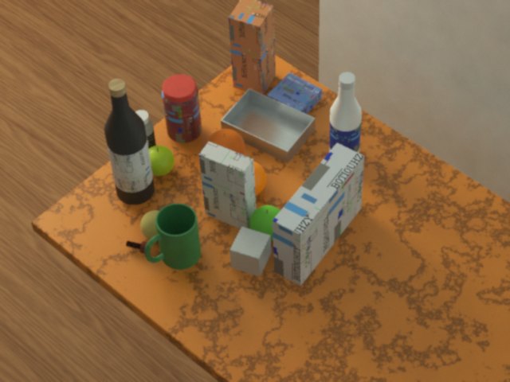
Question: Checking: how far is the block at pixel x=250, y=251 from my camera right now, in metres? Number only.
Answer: 2.21

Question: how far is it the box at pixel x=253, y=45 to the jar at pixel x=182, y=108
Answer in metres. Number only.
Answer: 0.20

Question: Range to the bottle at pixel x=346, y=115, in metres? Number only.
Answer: 2.28

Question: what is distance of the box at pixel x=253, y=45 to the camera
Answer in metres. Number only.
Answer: 2.42

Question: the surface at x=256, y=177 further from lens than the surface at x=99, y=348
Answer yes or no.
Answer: No.

